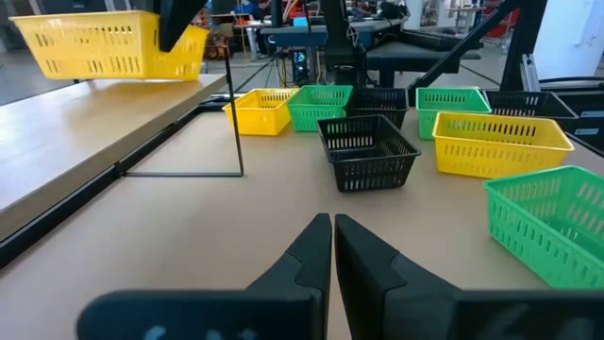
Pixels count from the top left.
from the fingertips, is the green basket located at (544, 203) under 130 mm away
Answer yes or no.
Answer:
no
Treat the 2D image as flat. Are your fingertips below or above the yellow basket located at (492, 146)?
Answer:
below
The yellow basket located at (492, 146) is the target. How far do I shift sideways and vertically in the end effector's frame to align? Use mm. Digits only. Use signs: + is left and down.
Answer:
(-225, 44)
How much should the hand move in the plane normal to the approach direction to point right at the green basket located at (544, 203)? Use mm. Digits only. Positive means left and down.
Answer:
(-241, 84)
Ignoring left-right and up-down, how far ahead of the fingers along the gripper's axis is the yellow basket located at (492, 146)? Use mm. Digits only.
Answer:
274
